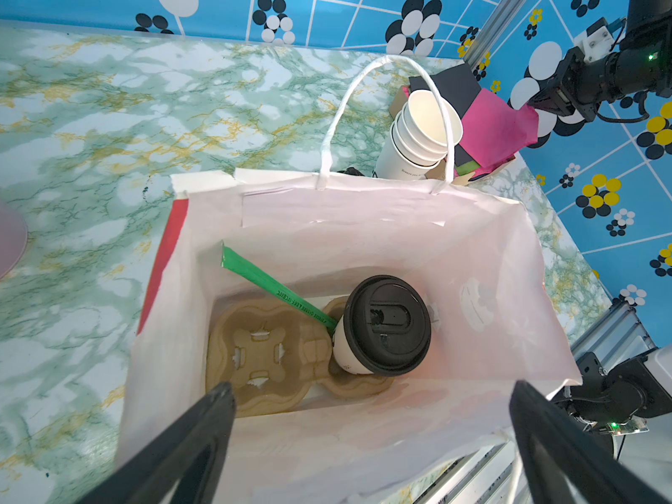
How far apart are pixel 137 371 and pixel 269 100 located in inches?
18.50

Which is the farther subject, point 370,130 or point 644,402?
point 370,130

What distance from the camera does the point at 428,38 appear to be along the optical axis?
668mm

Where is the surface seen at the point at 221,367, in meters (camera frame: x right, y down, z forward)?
(-0.107, 0.102, 0.295)

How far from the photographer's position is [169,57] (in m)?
0.456

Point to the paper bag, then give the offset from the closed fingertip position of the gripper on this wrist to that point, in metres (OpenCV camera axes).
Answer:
[386,244], offset (0.035, -0.052, 0.150)

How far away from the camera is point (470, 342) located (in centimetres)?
23.0

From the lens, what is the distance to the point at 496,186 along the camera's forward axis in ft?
1.922

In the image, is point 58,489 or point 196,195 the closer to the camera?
point 196,195

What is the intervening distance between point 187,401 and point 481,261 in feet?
0.692

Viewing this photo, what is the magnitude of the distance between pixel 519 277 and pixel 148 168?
0.438m

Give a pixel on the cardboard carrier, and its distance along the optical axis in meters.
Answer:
(264, 353), 0.347 meters

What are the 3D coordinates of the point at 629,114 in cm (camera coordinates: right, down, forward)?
(61.1, -26.5, 49.8)

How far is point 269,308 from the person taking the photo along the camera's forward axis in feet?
1.076

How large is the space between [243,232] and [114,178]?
0.963ft

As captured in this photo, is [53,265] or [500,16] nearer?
[53,265]

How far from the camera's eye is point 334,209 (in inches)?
6.96

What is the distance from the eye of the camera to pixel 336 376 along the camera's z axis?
33.3cm

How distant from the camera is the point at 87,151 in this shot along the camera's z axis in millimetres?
378

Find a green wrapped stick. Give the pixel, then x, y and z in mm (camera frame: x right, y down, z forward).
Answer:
[273, 288], at (-47, 26, 233)
